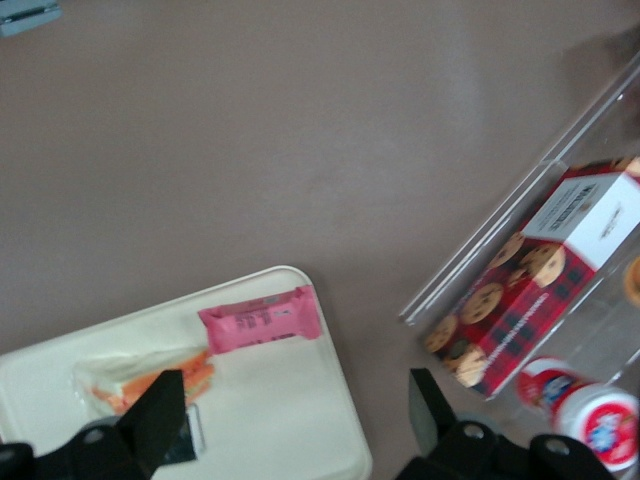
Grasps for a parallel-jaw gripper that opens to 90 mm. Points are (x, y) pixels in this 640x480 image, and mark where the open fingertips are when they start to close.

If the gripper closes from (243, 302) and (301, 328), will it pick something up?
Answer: No

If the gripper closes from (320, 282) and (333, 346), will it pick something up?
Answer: No

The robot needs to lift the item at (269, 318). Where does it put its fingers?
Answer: [[243, 292], [250, 350]]

